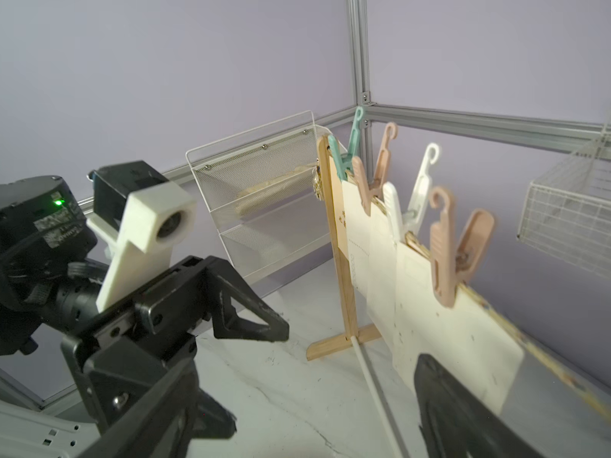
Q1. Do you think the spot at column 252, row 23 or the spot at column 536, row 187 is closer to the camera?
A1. the spot at column 536, row 187

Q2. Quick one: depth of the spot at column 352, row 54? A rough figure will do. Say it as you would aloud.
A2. sixty-five centimetres

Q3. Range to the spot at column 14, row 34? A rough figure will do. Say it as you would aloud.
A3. thirty-nine centimetres

